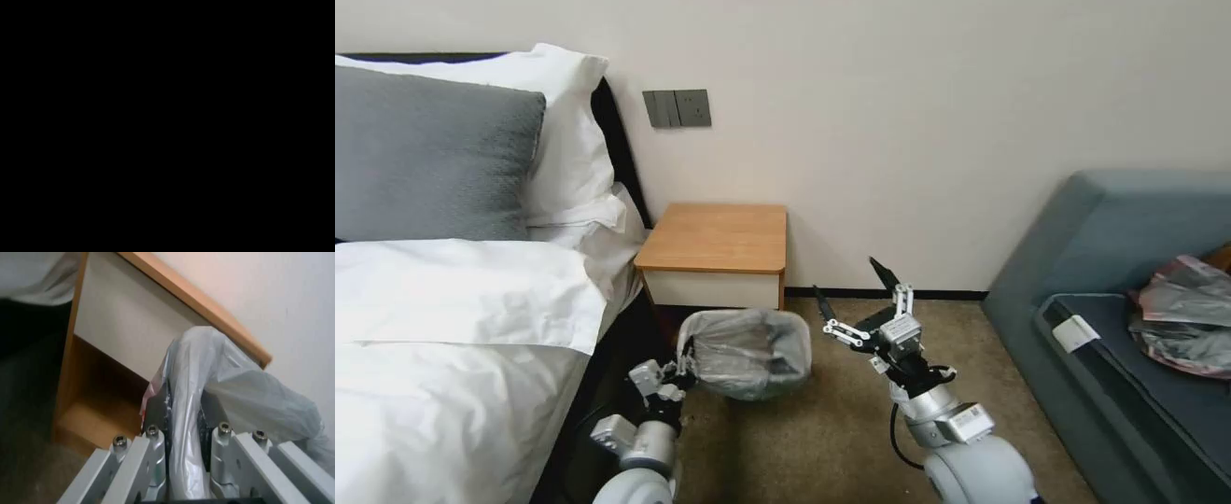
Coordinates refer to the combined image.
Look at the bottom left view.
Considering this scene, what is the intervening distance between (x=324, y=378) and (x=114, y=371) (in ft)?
2.893

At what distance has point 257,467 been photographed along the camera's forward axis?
6.7 centimetres

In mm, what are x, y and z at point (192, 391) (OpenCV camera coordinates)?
(17, 5, 116)

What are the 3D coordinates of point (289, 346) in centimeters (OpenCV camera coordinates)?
(48.5, -10.4, 66.6)

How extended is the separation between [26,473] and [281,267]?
2.865 ft

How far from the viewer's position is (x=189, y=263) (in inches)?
23.12

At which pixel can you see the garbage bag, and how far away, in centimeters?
(191, 381), 11.9 centimeters

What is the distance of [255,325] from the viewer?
64.8 cm

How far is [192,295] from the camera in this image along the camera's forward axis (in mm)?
319

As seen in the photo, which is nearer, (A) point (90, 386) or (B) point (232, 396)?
(B) point (232, 396)

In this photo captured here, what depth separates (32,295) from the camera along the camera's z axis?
0.304 metres

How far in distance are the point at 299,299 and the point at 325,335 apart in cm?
16.2

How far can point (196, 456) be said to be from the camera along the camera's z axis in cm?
10.1

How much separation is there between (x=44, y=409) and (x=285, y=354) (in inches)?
34.73

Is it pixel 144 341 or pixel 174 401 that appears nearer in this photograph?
pixel 174 401

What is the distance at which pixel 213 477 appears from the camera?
98 millimetres

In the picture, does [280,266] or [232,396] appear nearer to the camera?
[232,396]

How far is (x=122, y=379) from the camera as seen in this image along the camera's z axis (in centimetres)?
70.1
